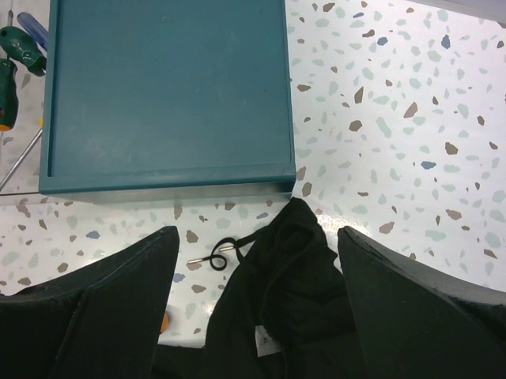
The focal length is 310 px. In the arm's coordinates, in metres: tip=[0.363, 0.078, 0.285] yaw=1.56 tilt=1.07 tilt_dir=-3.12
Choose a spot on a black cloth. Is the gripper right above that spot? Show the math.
Black cloth: at (285, 288)
Spot straight below the gripper: (270, 245)
Error right in the image ≈ 0.019 m
Error up in the image ≈ -0.051 m
Image right, in the arm's axes = (cos(yaw), sin(yaw)) = (cos(1.56), sin(1.56)) = (0.011, 1.000)
Image up, in the arm's axes = (-sin(yaw), cos(yaw)) = (-1.000, 0.011)
Move = error right × image right + error up × image up = 0.019 × (0.011, 1.000) + (-0.051) × (-1.000, 0.011) = (0.051, 0.018) m
New position = tip + move = (0.363, 0.078) + (0.051, 0.018) = (0.414, 0.096) m
Distance to move = √(0.051² + 0.018²) = 0.054 m
Lined up (within 0.02 m)? 0.054 ≥ 0.02, so no
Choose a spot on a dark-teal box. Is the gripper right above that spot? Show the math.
Dark-teal box: at (168, 106)
Spot straight below the gripper: (270, 245)
Error right in the image ≈ -0.088 m
Error up in the image ≈ 0.121 m
Image right, in the arm's axes = (cos(yaw), sin(yaw)) = (cos(1.56), sin(1.56)) = (0.011, 1.000)
Image up, in the arm's axes = (-sin(yaw), cos(yaw)) = (-1.000, 0.011)
Move = error right × image right + error up × image up = -0.088 × (0.011, 1.000) + 0.121 × (-1.000, 0.011) = (-0.122, -0.087) m
New position = tip + move = (0.363, 0.078) + (-0.122, -0.087) = (0.241, -0.009) m
Distance to move = √((-0.122)² + (-0.087)²) = 0.150 m
Lined up (within 0.02 m)? 0.150 ≥ 0.02, so no
